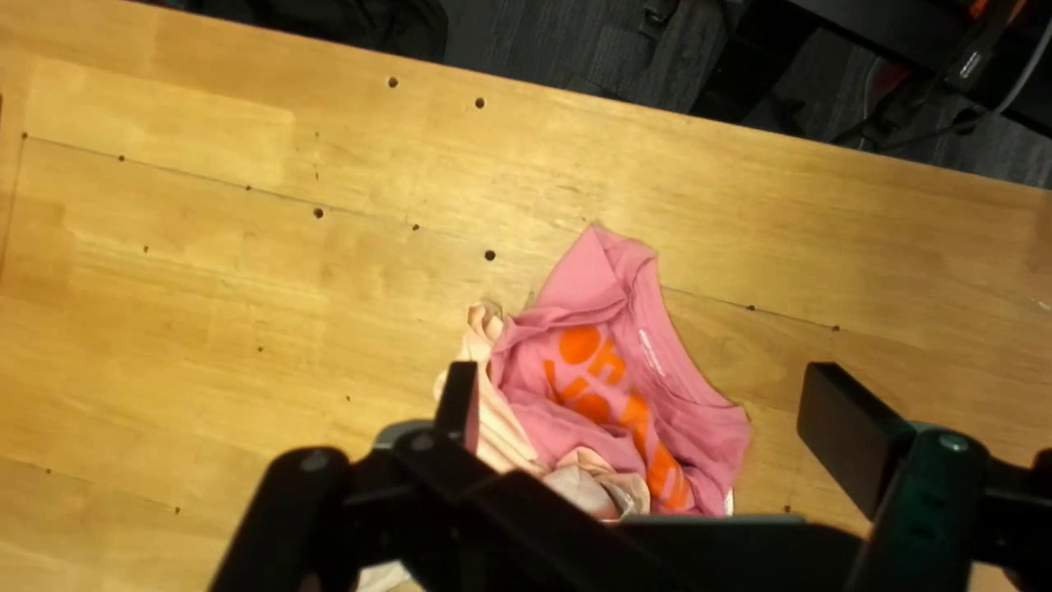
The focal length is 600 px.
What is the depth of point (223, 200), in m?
0.552
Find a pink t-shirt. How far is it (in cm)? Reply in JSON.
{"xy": [601, 383], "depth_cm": 46.5}
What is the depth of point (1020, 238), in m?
0.467
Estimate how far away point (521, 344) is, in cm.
48.9
